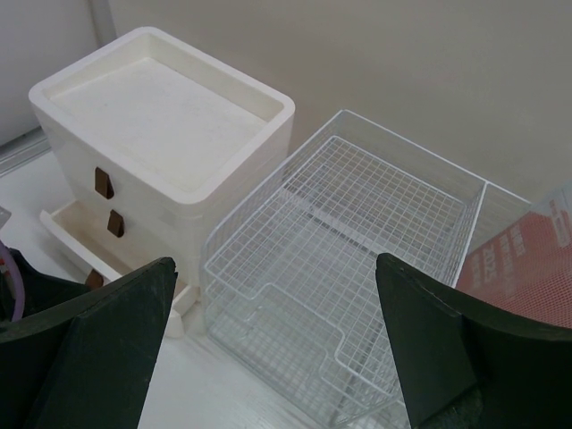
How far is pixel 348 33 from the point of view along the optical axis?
0.485 metres

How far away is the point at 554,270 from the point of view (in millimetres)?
339

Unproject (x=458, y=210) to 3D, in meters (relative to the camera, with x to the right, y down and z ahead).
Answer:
(0.245, -0.010, 0.503)

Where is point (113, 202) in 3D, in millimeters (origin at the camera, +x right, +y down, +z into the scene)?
(-219, -18, 440)

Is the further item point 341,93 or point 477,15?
point 341,93

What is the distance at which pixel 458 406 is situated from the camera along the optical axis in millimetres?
79

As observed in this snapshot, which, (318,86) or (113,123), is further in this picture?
(318,86)

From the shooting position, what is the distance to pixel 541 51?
0.381 meters

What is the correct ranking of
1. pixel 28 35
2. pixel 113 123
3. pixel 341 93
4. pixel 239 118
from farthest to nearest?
pixel 28 35 → pixel 341 93 → pixel 239 118 → pixel 113 123

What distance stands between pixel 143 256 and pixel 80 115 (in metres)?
0.206

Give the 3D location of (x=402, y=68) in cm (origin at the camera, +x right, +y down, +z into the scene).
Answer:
(15.5, -20.0, 47.2)

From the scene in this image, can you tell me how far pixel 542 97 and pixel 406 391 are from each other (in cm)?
43.5

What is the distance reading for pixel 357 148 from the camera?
0.541 metres

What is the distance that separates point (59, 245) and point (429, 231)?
58.0 cm

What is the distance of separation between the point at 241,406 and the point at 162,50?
0.497 metres

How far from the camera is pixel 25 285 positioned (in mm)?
392

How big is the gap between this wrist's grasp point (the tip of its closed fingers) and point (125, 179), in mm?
287

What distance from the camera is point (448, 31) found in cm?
41.8

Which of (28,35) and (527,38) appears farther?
(28,35)

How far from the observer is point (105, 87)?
453 mm

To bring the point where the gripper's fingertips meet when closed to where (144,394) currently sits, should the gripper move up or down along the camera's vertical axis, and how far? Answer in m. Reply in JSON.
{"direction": "down", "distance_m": 0.040}

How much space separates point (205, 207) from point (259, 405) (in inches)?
11.36

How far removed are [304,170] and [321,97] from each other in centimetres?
15.5

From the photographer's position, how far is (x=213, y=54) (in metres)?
0.645

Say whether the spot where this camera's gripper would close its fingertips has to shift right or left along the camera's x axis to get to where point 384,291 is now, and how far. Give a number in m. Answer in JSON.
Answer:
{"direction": "right", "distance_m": 0.043}

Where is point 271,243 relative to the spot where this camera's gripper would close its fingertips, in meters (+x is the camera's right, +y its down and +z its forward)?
(-0.024, 0.028, 0.482)

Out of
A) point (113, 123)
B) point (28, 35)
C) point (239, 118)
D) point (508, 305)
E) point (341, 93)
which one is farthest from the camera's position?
point (28, 35)
